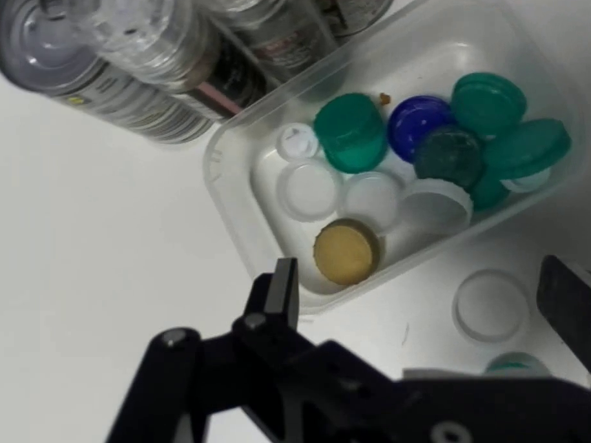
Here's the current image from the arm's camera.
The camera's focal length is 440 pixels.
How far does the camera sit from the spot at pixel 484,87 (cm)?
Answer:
23.5
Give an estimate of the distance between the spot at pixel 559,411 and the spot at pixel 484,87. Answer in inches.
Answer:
7.9
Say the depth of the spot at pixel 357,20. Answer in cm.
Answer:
26.7
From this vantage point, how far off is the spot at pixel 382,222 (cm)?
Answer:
26.2
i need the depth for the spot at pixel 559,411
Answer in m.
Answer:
0.075
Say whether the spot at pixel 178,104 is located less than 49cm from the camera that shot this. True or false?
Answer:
True.
